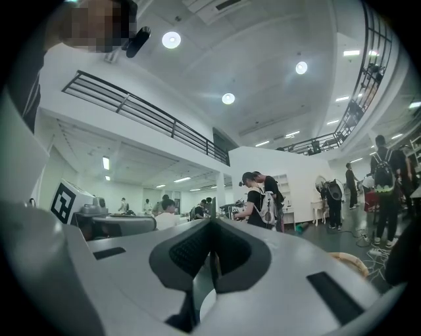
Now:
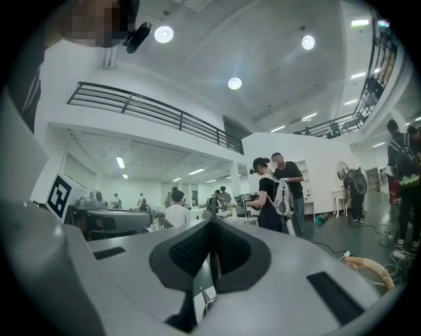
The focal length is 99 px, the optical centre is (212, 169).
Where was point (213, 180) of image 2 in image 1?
[197, 189]
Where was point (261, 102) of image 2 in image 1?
[249, 118]
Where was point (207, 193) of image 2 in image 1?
[190, 201]
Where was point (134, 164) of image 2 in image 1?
[119, 166]
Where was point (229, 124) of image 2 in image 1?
[218, 135]
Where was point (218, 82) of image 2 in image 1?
[213, 95]
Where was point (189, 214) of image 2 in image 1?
[179, 222]
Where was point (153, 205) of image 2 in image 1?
[135, 211]
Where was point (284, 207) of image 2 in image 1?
[269, 216]
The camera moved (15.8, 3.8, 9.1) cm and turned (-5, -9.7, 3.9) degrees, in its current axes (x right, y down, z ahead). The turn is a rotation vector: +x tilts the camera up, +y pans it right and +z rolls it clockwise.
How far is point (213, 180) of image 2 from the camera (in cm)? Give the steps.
Same point in image 1: (197, 189)
Lens distortion: small
Without the rotation = (197, 189) rotated by (5, 9.7, -3.9) degrees = (215, 180)
Parallax in x = 215 - 213 = 2 px, too small to triangulate
Depth ≈ 722.6 cm
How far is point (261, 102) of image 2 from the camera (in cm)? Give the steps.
Same point in image 1: (249, 118)
Lens distortion: too large to triangulate
Depth ≈ 483.1 cm
